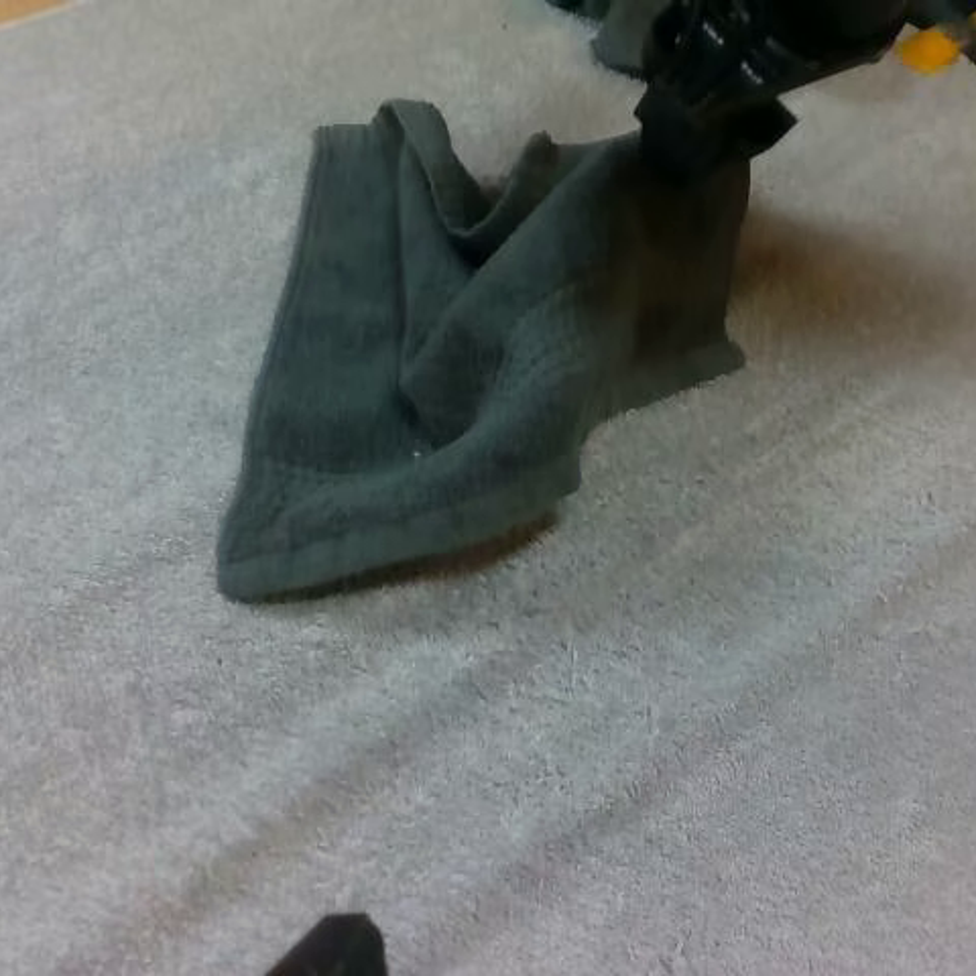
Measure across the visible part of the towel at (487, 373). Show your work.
Actual size: about 15.8 cm
Edge pixels: (269, 342), (658, 398)
Apparent size = sqrt((658 - 269)^2 + (398 - 342)^2) = 393 px
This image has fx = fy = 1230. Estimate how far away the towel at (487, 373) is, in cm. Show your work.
Distance from the camera = focal length * actual size / apparent size = 1230 * 15.8 / 393 = 49.5 cm
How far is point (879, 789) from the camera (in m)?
0.42
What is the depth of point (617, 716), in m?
0.43
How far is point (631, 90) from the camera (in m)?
0.63
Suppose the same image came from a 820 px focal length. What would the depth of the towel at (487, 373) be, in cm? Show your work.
Distance from the camera = focal length * actual size / apparent size = 820 * 15.8 / 393 = 33.0 cm
